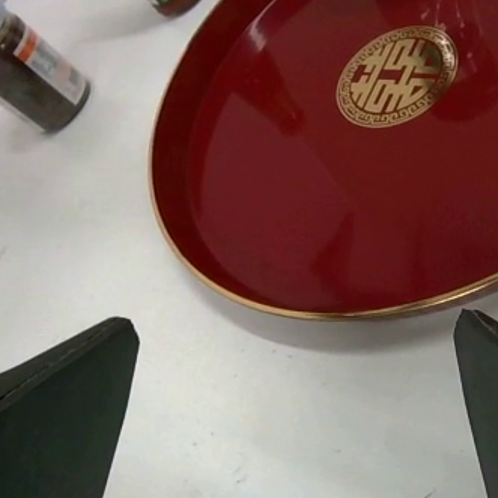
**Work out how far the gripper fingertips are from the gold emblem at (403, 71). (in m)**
approx. 0.21 m

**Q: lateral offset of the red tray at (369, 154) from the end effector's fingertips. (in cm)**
right by 3 cm

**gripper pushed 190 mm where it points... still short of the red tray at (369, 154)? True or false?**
false

